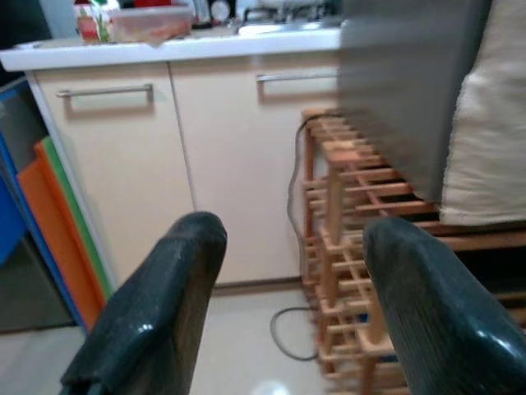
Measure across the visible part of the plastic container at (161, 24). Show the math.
Actual size ~ 17.8 cm
Endpoints: (111, 27), (190, 23)
Size in pixels = sqrt((190 - 111)**2 + (27 - 23)**2) = 79 px
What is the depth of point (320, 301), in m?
0.776
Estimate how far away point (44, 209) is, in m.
0.798
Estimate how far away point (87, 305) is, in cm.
97.4
